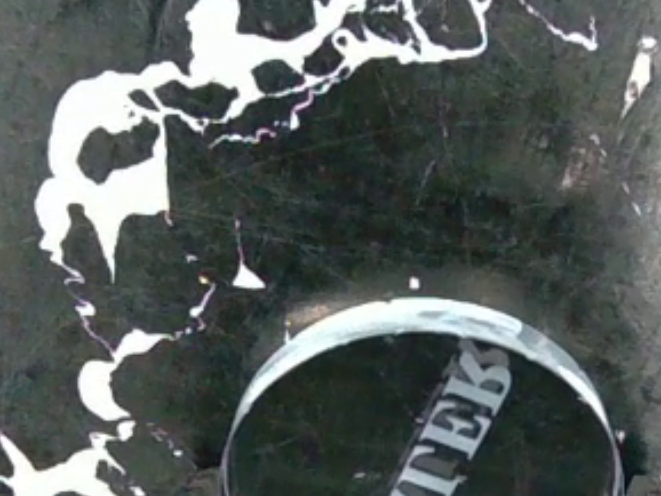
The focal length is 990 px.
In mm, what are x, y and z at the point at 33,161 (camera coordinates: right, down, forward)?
(-37, -10, 131)

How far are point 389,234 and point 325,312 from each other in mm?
14

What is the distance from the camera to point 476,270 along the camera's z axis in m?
0.131

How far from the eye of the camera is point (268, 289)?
135mm

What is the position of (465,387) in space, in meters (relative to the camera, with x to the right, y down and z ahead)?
(0.018, 0.019, 0.132)

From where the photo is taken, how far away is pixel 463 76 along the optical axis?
0.398 feet

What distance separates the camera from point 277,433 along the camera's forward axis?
138 millimetres

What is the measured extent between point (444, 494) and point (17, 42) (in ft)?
0.262

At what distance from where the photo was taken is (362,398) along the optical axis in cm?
13.5

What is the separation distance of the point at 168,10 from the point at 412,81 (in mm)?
30

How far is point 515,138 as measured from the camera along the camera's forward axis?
0.124 metres

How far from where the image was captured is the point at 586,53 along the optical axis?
119mm

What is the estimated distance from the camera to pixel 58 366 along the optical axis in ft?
0.468

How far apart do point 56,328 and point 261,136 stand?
0.133ft

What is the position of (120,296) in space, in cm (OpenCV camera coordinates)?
(-2.8, 0.7, 13.7)

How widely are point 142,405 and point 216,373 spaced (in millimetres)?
12

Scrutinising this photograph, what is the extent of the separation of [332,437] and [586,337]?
0.038 m

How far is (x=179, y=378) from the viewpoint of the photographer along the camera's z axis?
14.1 cm
